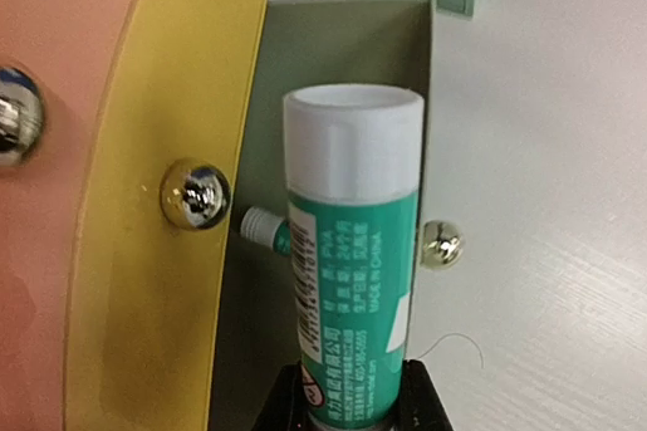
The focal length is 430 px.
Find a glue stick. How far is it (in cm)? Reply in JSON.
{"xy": [348, 248], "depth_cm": 5.2}
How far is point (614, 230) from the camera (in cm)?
22.3
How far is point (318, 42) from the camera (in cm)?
20.9
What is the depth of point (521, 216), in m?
0.238
